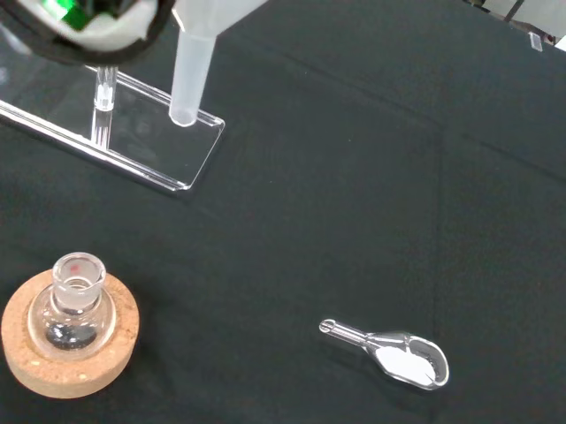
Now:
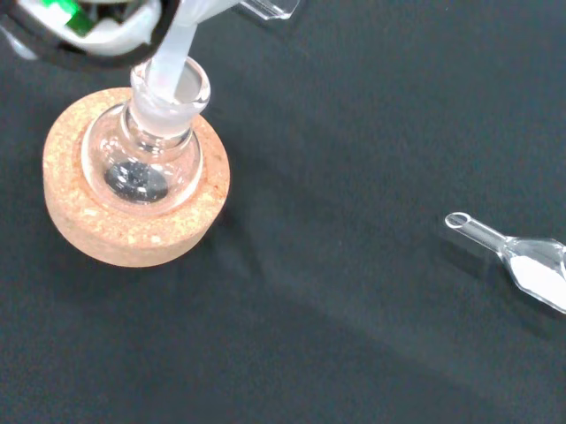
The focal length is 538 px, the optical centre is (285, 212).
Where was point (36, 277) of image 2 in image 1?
[0, 415]
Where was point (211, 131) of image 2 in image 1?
[124, 288]
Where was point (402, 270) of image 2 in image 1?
[289, 371]
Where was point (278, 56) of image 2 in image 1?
[183, 217]
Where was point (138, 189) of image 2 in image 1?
[70, 340]
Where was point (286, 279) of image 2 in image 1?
[193, 391]
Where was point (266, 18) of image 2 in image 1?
[173, 189]
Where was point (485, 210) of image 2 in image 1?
[356, 313]
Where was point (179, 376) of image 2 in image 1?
out of view
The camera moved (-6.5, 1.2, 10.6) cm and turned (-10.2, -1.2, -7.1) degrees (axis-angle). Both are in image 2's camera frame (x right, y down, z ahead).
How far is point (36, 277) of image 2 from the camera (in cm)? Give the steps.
Match in image 1: (0, 415)
Lens distortion: small
With the camera's turn undone = (0, 415) rotated by (10.2, 1.2, 7.1) degrees = (10, 277)
Shift in x = 10 - 36 = -26 px
Pixels from centre = 10 - 285 = -275 px
Depth = (focal length × move right - pixels from centre × move ahead) / shift = (538 × (-6.5) - (-275) × 10.6) / (-26) = (-3497 - (-2915)) / (-26) = -582 / (-26) = 22.4 cm
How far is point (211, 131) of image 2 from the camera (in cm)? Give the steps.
Match in image 1: (124, 288)
Lens distortion: small
With the camera's turn undone = (124, 288) rotated by (10.2, 1.2, 7.1) degrees = (135, 172)
Shift in x = 135 - 211 = -76 px
Pixels from centre = 135 - 285 = -150 px
Depth = (focal length × move right - pixels from centre × move ahead) / shift = (538 × (-6.5) - (-150) × 10.6) / (-76) = (-3497 - (-1590)) / (-76) = -1907 / (-76) = 25.1 cm
